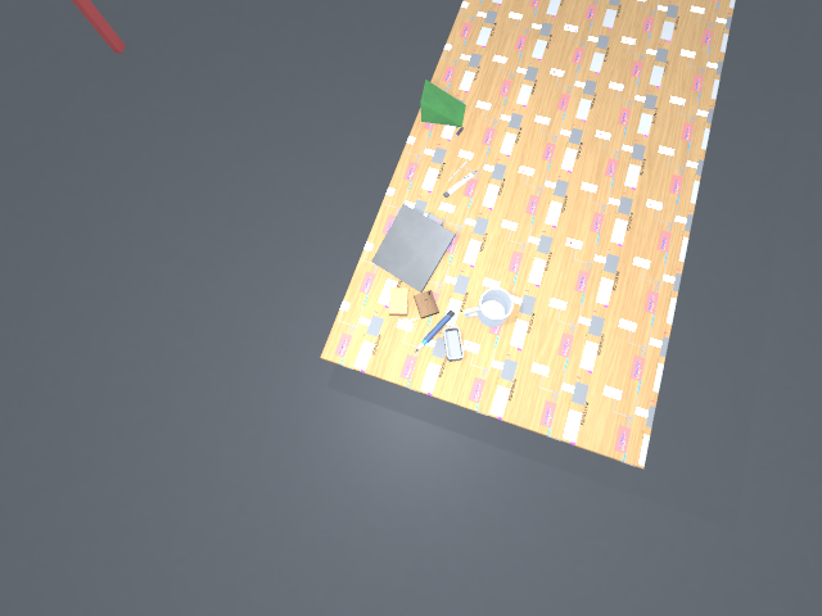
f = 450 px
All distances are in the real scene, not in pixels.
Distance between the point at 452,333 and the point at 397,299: 6.7 inches
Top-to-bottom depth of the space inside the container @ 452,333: 1.2 inches
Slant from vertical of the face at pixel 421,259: 66 deg
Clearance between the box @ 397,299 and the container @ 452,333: 4.1 inches
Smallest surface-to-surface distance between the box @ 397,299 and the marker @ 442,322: 2.9 inches
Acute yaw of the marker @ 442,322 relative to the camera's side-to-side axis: 47 deg
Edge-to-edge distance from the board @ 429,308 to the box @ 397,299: 0.6 inches
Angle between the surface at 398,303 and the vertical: 90 deg
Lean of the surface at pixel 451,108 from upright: 56 deg
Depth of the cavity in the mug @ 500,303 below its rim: 3.4 inches
